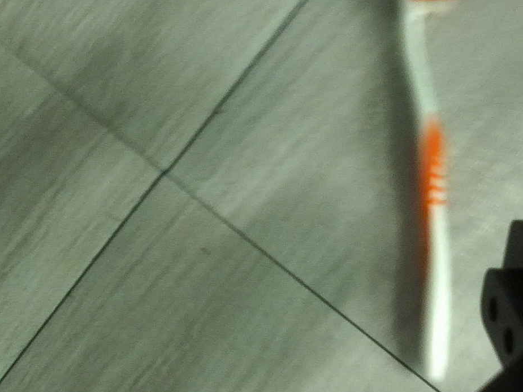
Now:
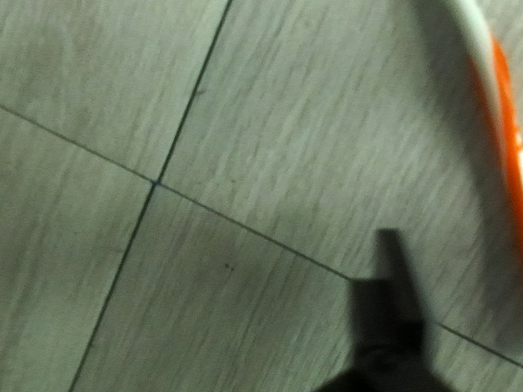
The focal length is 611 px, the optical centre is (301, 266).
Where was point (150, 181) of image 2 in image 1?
[160, 169]
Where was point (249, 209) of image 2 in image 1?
[233, 209]
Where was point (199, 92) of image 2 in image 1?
[219, 112]
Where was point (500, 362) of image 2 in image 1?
[398, 367]
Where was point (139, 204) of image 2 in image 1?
[145, 186]
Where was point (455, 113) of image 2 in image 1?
[405, 172]
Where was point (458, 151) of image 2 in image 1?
[402, 200]
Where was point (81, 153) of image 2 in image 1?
[110, 135]
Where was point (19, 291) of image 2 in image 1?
[21, 235]
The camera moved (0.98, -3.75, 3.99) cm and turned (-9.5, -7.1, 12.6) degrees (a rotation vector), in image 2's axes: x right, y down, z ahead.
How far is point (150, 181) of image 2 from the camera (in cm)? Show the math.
Match in image 1: (160, 169)
Lens distortion: small
With the camera's turn undone = (160, 169) rotated by (9.5, 7.1, -12.6) degrees = (205, 91)
Shift in y = 91 − 181 = -90 px
Pixels from centre = 91 − 266 = -175 px
Depth = (focal length × move down − pixels from centre × move ahead) ÷ shift = (611 × (-3.75) − (-175) × 3.99) ÷ (-90) = (-2291.25 − (-698.25)) ÷ (-90) = -1593 ÷ (-90) = 17.7 cm
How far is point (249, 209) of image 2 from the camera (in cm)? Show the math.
Match in image 1: (233, 209)
Lens distortion: small
With the camera's turn undone = (233, 209) rotated by (9.5, 7.1, -12.6) degrees = (285, 114)
Shift in y = 114 − 209 = -95 px
Pixels from centre = 114 − 266 = -152 px
Depth = (focal length × move down − pixels from centre × move ahead) ÷ shift = (611 × (-3.75) − (-152) × 3.99) ÷ (-95) = (-2291.25 − (-606.48)) ÷ (-95) = -1684.77 ÷ (-95) = 17.7 cm
